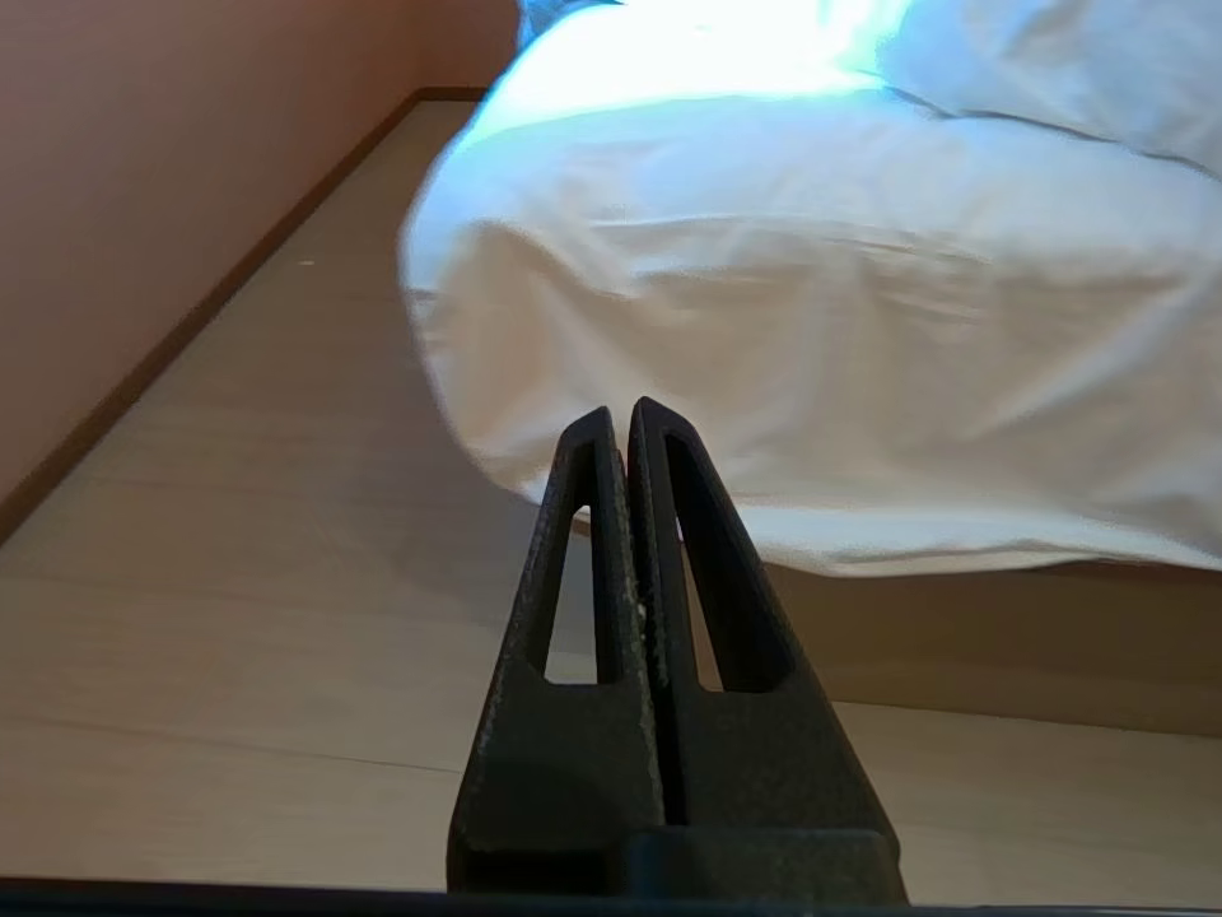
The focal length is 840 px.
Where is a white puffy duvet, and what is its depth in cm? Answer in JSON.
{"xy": [998, 341], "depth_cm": 54.9}
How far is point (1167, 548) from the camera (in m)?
0.588
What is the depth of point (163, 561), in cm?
109.9
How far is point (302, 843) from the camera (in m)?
0.795
